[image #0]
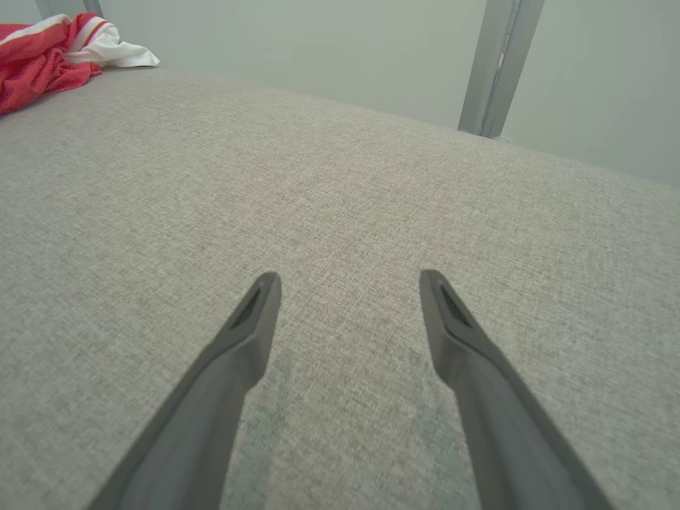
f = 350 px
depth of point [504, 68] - 52.2 cm
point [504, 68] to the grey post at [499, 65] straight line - 0.8 cm
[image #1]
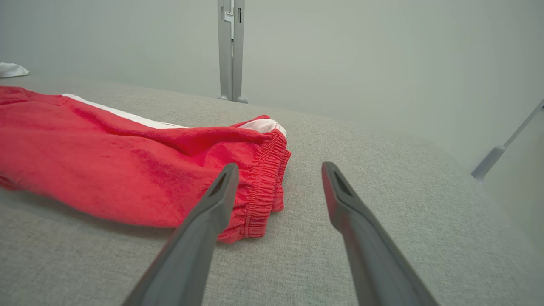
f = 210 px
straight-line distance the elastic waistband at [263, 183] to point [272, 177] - 1.0 cm
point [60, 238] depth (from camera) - 15.8 cm
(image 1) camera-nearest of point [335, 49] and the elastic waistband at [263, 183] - the elastic waistband at [263, 183]
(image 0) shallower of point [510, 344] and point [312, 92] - point [510, 344]
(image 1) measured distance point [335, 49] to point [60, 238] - 68.4 cm
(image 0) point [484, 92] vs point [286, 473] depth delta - 45.1 cm
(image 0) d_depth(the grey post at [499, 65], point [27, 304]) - 38.1 cm
